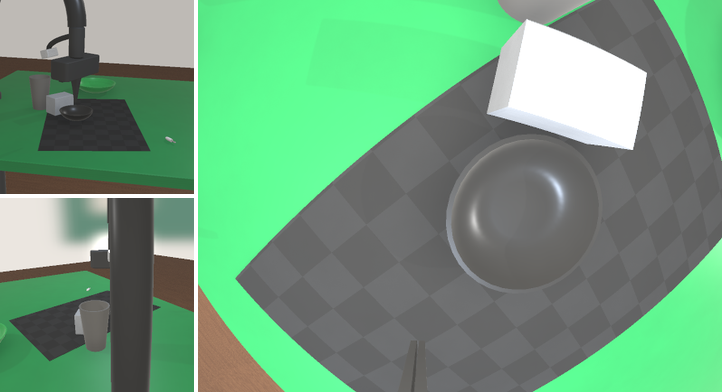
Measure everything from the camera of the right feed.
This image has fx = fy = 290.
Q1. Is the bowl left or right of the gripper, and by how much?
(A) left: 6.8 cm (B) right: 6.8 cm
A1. B

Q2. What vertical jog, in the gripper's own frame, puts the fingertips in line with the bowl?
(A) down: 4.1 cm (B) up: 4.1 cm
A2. B

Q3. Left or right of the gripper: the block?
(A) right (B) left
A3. A

